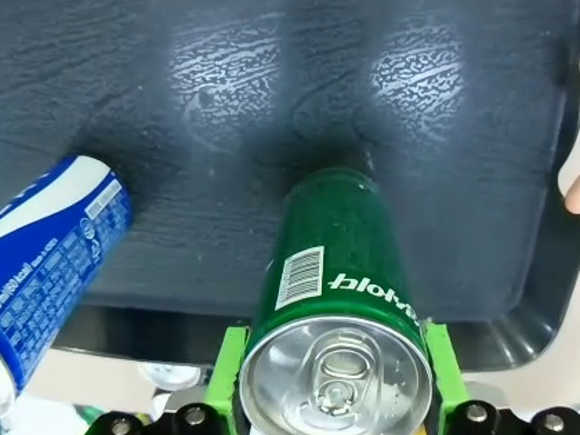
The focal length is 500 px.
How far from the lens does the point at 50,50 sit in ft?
0.89

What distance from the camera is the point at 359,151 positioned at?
0.29 m

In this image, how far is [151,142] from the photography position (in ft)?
0.96

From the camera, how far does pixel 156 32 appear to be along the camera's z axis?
0.27 meters

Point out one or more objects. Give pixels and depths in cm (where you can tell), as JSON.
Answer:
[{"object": "blue can", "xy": [18, 267]}, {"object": "green can", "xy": [327, 293], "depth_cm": 12.4}]

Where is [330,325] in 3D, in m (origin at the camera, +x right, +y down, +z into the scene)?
(0.009, 0.025, 0.116)

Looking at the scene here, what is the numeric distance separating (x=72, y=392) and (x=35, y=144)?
417 millimetres

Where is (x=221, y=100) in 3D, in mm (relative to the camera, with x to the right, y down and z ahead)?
(-40, -66, 281)

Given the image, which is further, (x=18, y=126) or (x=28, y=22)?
(x=18, y=126)

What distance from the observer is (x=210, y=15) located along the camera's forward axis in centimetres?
26.2

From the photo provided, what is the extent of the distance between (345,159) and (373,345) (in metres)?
0.18

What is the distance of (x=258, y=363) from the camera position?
118 millimetres

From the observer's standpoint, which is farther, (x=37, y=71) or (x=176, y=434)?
(x=37, y=71)

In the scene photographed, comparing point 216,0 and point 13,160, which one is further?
point 13,160

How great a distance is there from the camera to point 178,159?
0.29 m

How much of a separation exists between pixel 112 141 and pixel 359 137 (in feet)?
0.49

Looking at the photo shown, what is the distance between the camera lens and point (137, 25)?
265 mm

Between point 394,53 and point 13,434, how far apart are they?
33.02 inches
